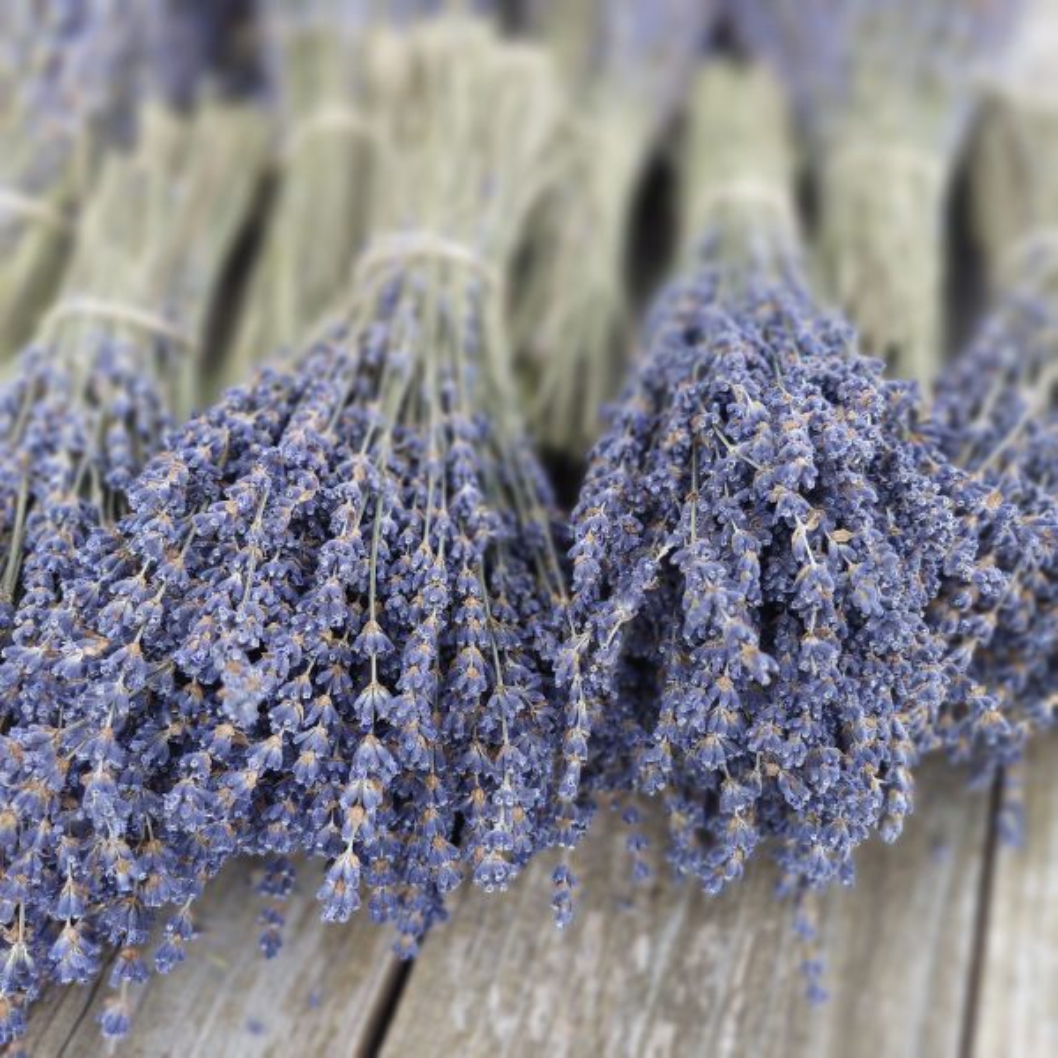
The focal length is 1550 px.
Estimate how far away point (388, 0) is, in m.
0.66
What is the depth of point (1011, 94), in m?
0.69
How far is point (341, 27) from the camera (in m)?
0.67
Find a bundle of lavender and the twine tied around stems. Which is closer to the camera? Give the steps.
Bundle of lavender: pixel (762, 552), depth ≈ 45.4 cm
Twine tied around stems: pixel (120, 318), depth ≈ 55.1 cm
Compare the depths: 45.4 < 55.1
Answer: bundle of lavender
